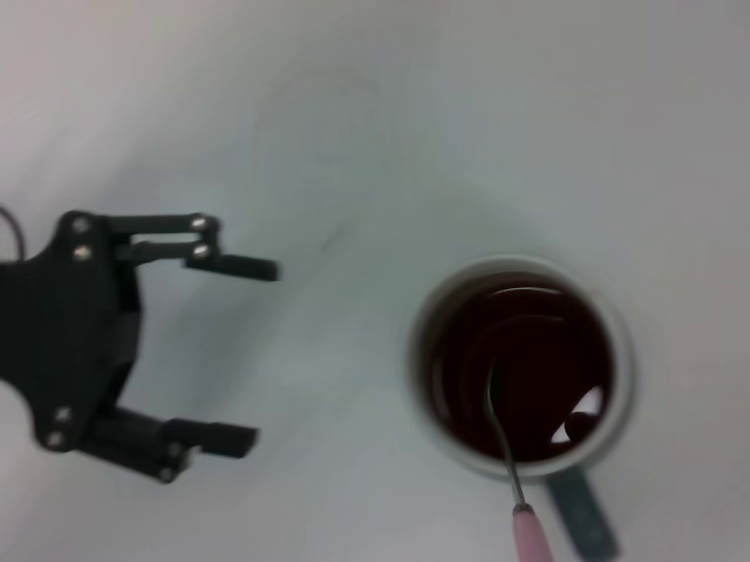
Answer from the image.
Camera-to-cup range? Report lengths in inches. The depth is 12.4 in.
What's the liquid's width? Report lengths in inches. Around 3.2 in across.
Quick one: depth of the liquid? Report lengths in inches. It's 13.0 in away.
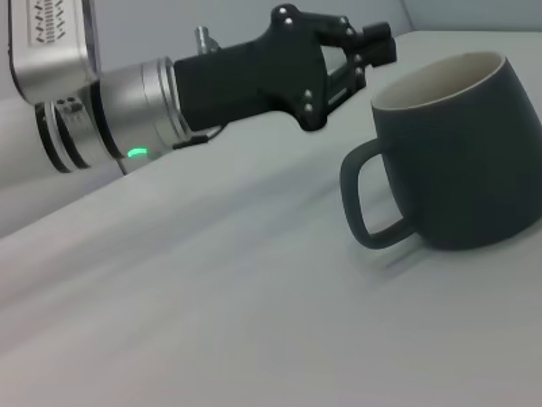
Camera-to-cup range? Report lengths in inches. The depth is 17.4 in.
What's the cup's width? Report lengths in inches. Around 4.8 in across.
